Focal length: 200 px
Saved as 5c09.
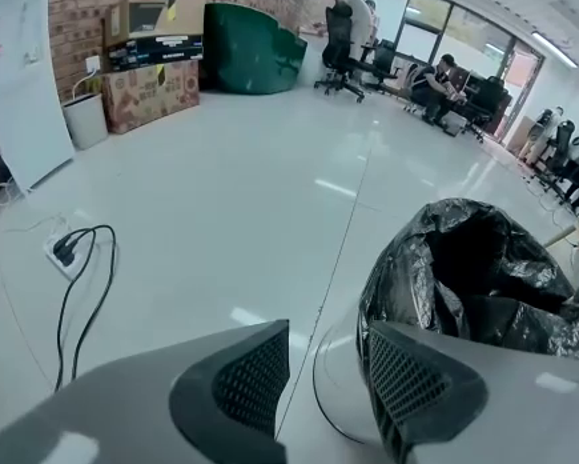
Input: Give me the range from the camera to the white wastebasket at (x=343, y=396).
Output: 27.4 cm.
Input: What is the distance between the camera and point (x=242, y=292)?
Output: 39.9 cm.
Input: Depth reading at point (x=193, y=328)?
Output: 34.1 cm.
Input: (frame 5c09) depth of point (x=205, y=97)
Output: 137.2 cm.
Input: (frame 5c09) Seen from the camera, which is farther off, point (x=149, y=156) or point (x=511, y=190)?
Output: Point (x=511, y=190).
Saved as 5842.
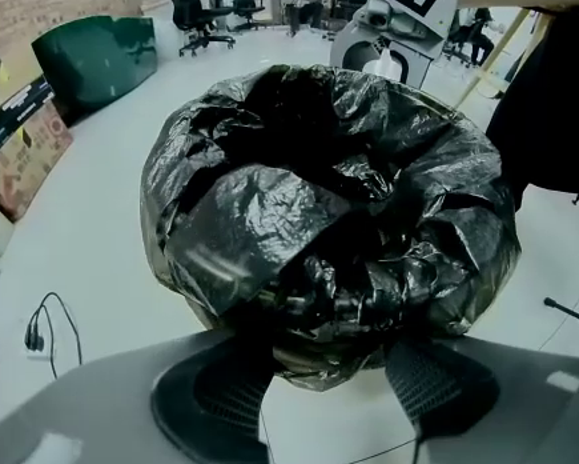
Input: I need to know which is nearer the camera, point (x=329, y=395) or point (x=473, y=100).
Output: Point (x=329, y=395).
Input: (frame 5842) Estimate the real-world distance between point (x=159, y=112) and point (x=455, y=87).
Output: 204.4 cm.
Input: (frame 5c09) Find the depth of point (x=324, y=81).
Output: 211.8 cm.
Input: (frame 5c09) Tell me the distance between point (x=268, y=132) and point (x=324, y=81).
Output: 185.0 cm.
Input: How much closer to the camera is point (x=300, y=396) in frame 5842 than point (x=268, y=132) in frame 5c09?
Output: 69.1 cm.
